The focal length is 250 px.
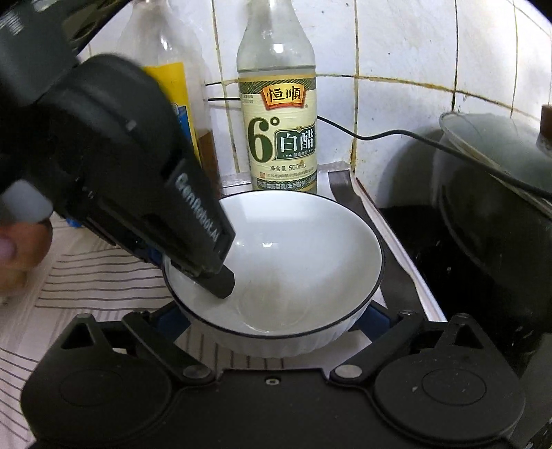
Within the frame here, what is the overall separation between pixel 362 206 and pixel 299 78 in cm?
14.7

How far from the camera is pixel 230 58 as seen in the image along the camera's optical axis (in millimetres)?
245

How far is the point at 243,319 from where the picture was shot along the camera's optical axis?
14.9 centimetres

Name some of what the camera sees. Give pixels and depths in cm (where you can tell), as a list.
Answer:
- bowl (297, 249): 17.6 cm
- lidded dark pot (500, 193)
- white vinegar bottle (279, 138): 23.3 cm

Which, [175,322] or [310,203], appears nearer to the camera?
[175,322]

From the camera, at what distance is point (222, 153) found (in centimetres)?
32.1

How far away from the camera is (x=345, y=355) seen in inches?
5.55

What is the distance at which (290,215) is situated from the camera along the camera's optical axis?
18.0 cm

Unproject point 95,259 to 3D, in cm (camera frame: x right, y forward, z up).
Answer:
(-19.6, 23.3, -1.7)

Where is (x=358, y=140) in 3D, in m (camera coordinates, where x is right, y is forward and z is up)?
(0.124, 0.334, 0.150)

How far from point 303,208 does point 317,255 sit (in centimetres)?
3.5

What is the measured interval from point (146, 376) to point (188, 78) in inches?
9.53

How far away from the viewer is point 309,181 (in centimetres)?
27.7

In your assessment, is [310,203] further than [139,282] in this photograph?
No

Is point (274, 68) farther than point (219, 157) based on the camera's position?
No

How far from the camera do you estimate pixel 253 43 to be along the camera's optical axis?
18.9 cm

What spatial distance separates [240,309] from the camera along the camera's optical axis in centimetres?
15.4
